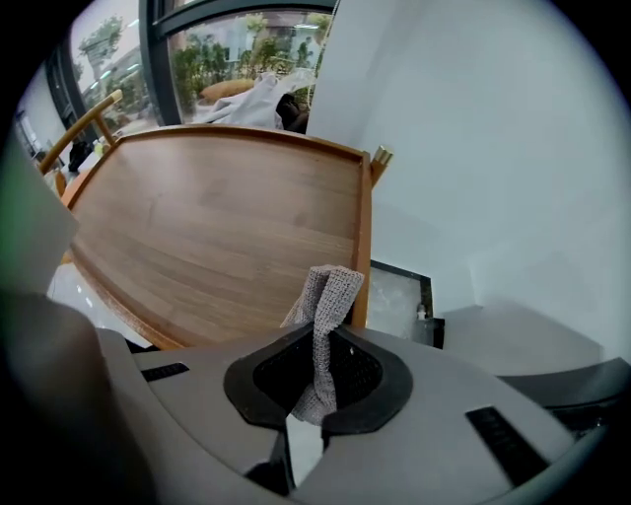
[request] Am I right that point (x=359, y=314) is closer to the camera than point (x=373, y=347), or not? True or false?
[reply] False.
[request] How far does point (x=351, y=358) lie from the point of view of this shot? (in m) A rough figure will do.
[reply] 0.07
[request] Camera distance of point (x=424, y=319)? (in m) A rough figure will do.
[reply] 0.80
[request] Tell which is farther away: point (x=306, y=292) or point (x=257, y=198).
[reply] point (x=257, y=198)
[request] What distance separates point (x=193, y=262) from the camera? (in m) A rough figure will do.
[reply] 0.11
